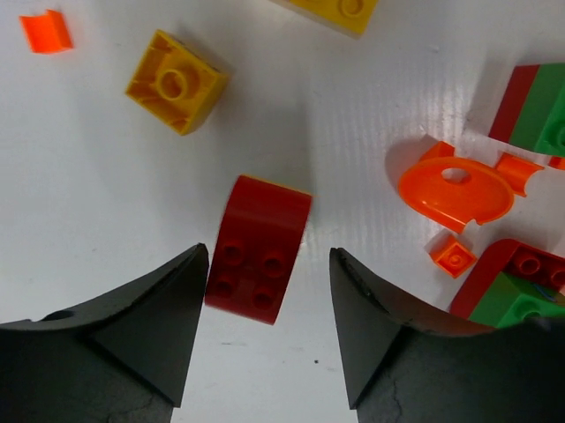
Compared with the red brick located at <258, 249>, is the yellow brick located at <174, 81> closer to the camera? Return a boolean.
false
